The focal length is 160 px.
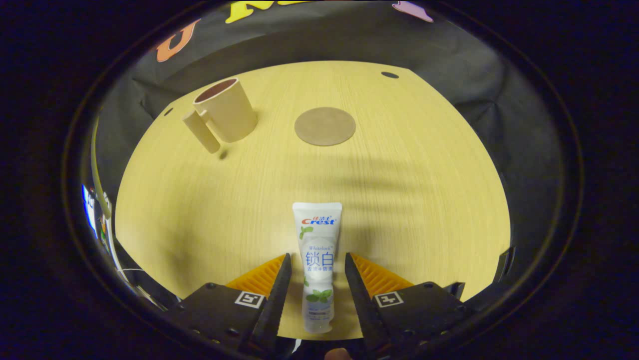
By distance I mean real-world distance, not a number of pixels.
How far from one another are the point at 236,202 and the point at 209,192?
5.0 cm

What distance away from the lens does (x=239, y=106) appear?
0.541ft

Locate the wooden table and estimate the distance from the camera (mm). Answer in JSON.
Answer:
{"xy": [424, 190], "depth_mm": 163}

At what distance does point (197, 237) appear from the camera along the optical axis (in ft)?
0.48

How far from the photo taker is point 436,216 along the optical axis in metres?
0.15

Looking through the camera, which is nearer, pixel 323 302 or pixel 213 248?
pixel 323 302

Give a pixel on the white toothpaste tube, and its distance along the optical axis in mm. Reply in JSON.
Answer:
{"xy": [319, 245], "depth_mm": 128}

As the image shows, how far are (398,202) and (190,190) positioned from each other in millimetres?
276

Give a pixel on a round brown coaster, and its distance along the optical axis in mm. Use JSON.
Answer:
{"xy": [324, 126], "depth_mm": 205}

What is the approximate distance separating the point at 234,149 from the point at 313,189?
13.4 cm

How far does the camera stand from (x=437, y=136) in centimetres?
20.0

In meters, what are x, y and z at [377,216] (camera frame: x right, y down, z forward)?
(0.059, 0.038, 0.154)

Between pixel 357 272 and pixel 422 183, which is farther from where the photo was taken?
pixel 422 183

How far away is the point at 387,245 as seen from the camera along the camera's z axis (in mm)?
141

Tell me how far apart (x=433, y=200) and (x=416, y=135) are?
0.11 meters

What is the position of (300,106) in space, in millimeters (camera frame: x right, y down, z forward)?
(-33, -143, 227)

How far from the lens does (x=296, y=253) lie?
141 millimetres

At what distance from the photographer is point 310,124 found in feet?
0.68

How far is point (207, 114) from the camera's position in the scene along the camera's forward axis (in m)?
0.14
